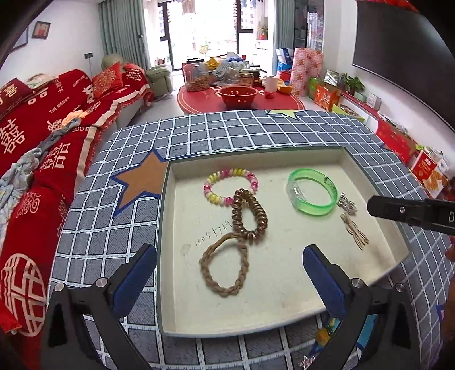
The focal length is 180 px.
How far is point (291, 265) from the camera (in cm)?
16.4
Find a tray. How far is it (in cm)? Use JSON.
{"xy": [278, 294], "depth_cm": 14.6}
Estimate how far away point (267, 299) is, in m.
0.14
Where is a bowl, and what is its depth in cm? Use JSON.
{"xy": [236, 96], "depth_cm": 64.3}
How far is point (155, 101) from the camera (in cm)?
205.6
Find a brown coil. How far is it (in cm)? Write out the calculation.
Position in the image: (242, 194)
Edges: (233, 198), (259, 235)
Span in the image = sqrt((259 - 233)**2 + (235 - 198)**2) = 45 px
True span ~ 4.9 cm
Depth = focal length * true span / span in the image = 180 * 4.9 / 45 = 19.6 cm
